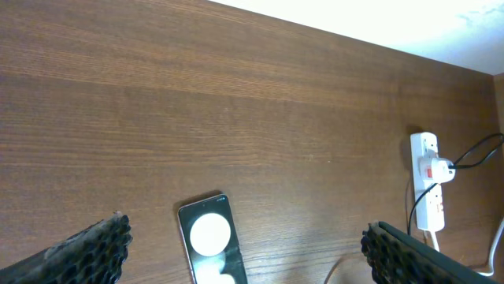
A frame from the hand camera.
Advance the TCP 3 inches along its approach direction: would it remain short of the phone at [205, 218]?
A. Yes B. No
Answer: A
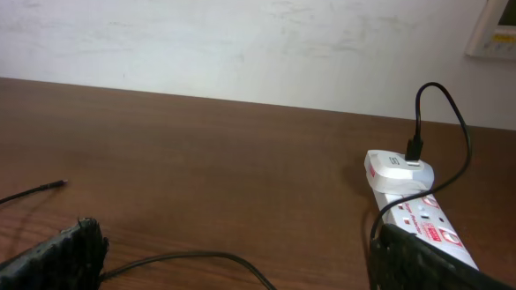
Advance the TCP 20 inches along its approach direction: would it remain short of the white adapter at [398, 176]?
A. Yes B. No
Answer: B
